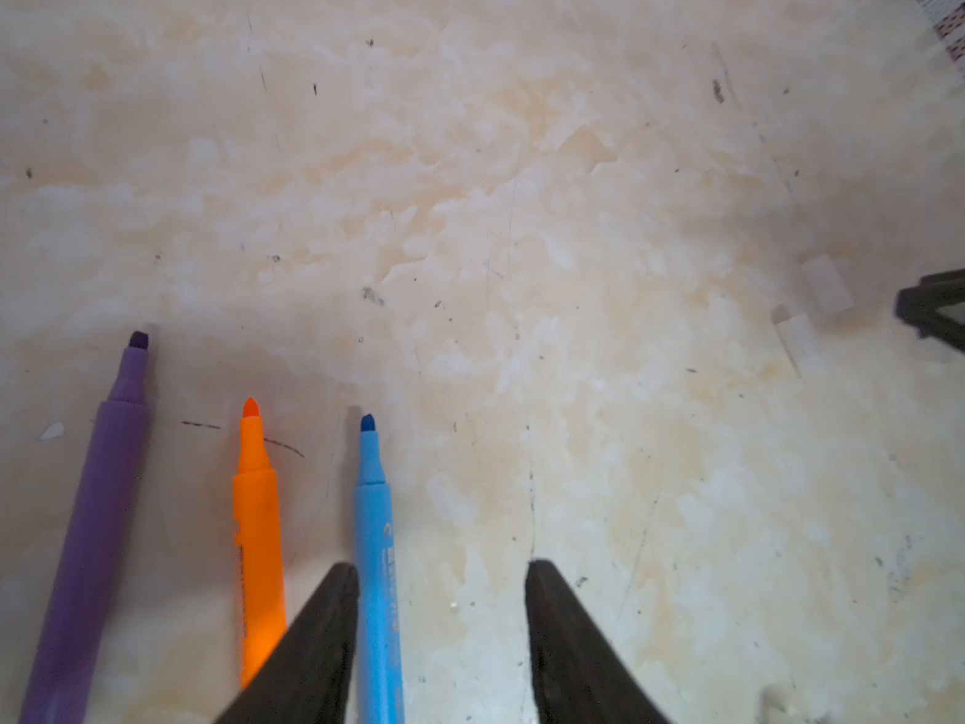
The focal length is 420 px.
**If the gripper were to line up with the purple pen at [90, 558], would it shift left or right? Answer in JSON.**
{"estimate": "left"}

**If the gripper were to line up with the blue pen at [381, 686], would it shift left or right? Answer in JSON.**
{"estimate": "left"}

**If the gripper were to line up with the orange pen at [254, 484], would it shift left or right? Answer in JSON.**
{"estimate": "left"}

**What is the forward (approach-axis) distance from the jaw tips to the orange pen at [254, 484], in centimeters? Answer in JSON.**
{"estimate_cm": 5.0}

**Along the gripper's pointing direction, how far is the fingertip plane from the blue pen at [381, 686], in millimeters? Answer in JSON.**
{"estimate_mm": 16}

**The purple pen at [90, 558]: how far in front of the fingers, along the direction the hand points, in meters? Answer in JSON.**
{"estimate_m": 0.026}

